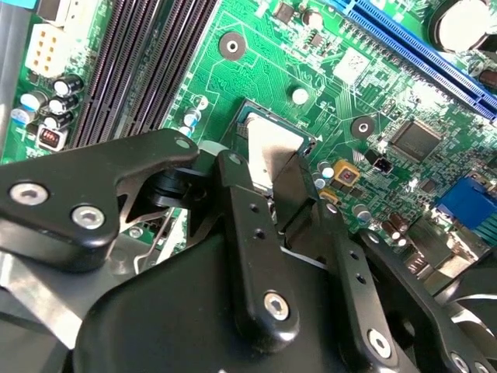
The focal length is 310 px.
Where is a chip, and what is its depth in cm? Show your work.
Location: (415, 140)
Endpoints: (406, 155), (425, 126)
Apparent size = √((425 - 406)² + (155 - 126)²) = 35 px
Actual size ≈ 1.7 cm
Distance from the camera = focal length · actual size / apparent size = 310 · 1.7 / 35 = 15.1 cm
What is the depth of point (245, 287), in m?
0.066
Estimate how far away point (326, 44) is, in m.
0.135
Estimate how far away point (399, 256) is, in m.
0.196
